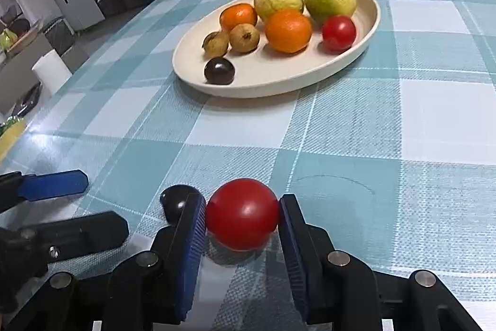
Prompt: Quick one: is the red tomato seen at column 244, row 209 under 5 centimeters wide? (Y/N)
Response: Y.

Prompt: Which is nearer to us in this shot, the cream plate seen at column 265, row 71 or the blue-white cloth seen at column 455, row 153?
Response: The blue-white cloth.

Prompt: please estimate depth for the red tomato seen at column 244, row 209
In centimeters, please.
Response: 11.4 centimeters.

